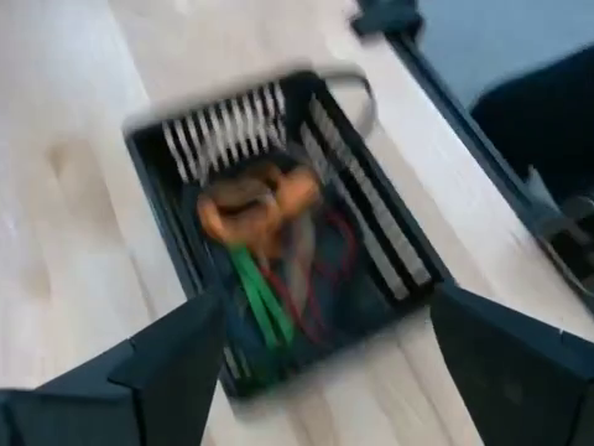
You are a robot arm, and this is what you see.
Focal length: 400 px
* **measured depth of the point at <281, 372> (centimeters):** 16.1
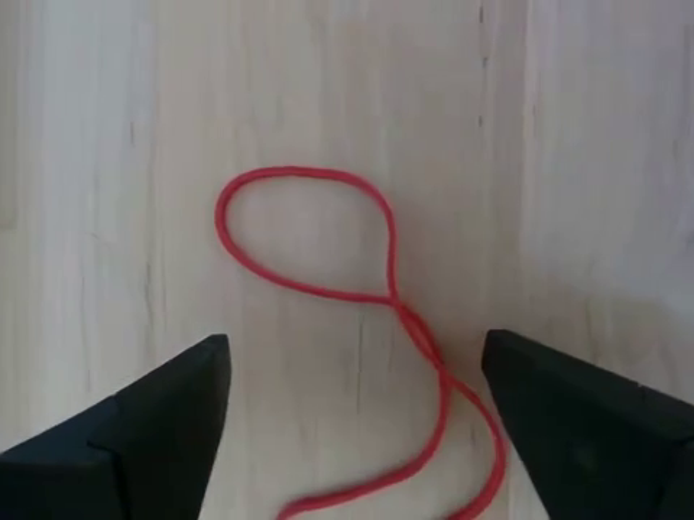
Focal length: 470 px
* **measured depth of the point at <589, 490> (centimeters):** 7.6
